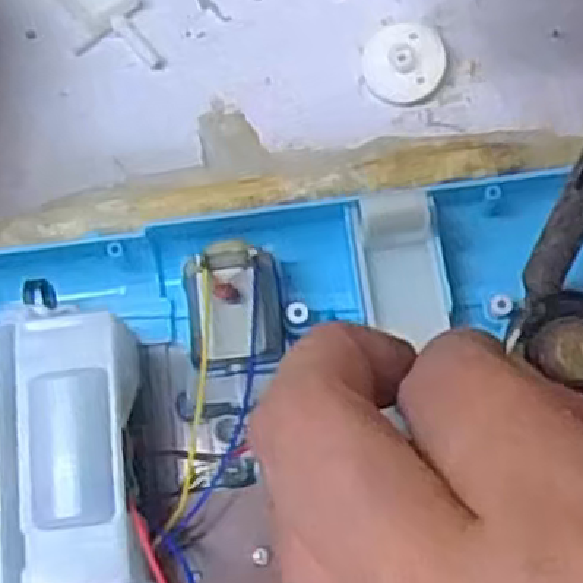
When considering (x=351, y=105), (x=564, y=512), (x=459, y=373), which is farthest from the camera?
(x=351, y=105)

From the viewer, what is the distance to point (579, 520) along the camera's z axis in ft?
0.46

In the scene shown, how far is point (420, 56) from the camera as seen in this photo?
10.63 inches

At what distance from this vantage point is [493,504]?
147 mm

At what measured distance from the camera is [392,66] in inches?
10.61

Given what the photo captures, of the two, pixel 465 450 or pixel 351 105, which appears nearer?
pixel 465 450

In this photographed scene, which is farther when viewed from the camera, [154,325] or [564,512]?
[154,325]

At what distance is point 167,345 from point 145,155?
6.9 cm

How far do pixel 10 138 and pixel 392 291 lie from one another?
0.12m

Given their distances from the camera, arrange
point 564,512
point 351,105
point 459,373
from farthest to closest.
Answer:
point 351,105
point 459,373
point 564,512

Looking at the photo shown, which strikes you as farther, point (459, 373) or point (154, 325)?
point (154, 325)

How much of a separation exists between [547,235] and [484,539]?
0.08 m

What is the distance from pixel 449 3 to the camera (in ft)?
0.92

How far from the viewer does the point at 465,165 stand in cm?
22.3

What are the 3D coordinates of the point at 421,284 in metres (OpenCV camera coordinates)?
(0.029, -0.002, 0.218)

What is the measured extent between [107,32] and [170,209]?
8.2 cm

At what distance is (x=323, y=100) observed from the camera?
0.27 m

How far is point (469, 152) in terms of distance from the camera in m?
0.22

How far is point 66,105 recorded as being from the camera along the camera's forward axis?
27.8 cm

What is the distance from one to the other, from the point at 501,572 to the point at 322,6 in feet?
0.62

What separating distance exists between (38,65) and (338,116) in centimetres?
8.8

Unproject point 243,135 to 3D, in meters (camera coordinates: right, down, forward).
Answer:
(-0.012, -0.037, 0.233)

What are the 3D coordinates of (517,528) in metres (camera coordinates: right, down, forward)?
(0.032, 0.034, 0.142)
